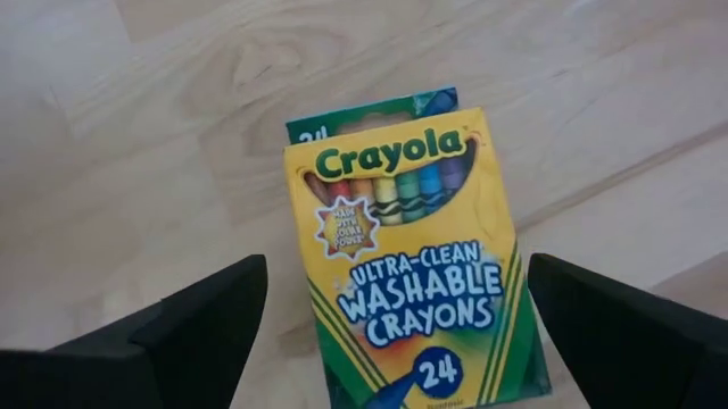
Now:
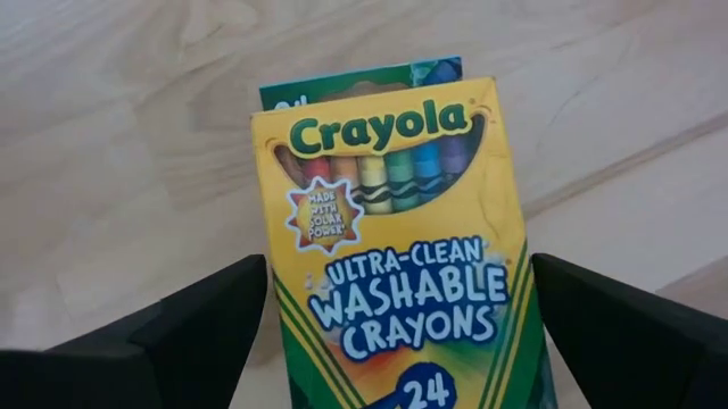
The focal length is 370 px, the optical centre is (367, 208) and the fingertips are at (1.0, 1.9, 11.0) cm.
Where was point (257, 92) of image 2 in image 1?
[285, 126]
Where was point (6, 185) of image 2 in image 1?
[94, 206]
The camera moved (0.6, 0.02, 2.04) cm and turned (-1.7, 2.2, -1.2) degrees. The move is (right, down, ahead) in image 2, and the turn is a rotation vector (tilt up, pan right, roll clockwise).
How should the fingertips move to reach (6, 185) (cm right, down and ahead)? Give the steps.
Same point in image 1: (94, 206)
Lens distortion: small
Corrected for the turn = (94, 206) rotated by (1.7, -2.2, 1.2) degrees = (71, 189)
Parallax in x = 71 − 6 = 65 px
Pixels from centre = 71 − 367 = -296 px
Depth = (focal length × move right − pixels from centre × move ahead) / parallax = (370 × 0.6 − (-296) × 2.04) / 65 = (222 − (-603.84)) / 65 = 825.84 / 65 = 12.7 cm
Right of the camera ≈ -12.6 cm
Down from the camera ≈ -0.8 cm
From the fingertips = (right, down, depth) − fingertips = (-12.6, -0.8, 12.7) − (1.0, 1.9, 11.0) = (-13.6, -2.7, 1.7) cm
If I closed now, would that point be between the fingertips? no
